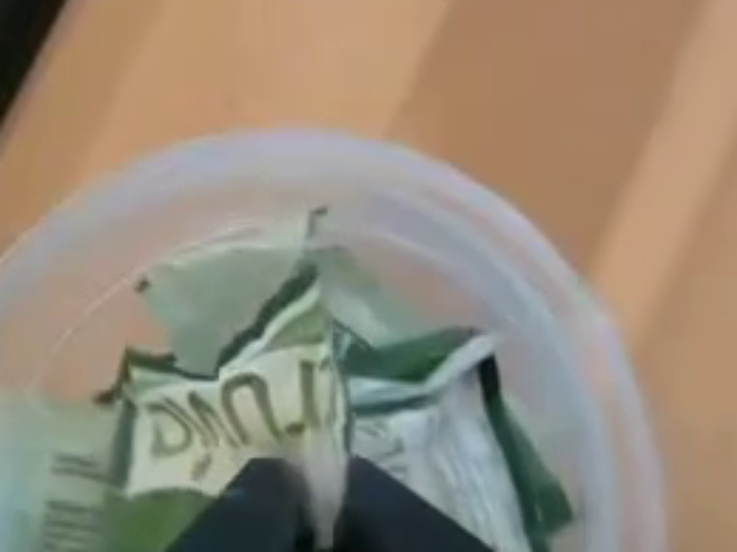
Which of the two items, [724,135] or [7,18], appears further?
[7,18]

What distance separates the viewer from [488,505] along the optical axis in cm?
11.5

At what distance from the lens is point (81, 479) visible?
0.401ft

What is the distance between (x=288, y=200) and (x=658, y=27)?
0.09m

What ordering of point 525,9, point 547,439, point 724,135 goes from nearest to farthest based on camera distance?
point 547,439, point 724,135, point 525,9

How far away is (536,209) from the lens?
0.18 m

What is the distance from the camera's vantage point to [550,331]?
0.13 metres

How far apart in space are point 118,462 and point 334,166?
0.172 feet

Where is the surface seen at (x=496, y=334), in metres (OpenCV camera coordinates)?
(0.016, 0.008, 0.126)

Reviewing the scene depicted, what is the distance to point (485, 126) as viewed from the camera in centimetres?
18.7

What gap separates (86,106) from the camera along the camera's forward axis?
224mm

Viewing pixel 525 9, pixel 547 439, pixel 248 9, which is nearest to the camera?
pixel 547 439

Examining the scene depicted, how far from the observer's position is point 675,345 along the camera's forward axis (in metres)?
0.16

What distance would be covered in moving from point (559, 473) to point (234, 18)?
5.56 inches

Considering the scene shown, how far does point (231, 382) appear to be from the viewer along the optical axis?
0.12 m

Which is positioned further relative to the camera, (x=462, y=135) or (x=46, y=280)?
(x=462, y=135)

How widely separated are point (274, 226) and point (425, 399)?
3.4 centimetres

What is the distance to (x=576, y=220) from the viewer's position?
17.4 centimetres

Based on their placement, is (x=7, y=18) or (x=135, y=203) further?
(x=7, y=18)

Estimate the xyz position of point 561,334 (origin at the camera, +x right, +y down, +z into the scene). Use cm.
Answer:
(2.5, 0.8, 12.8)

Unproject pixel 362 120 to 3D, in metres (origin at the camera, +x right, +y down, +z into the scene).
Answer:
(-0.002, -0.032, 0.196)

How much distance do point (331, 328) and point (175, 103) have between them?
11.1 centimetres

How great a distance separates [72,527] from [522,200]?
0.10 meters
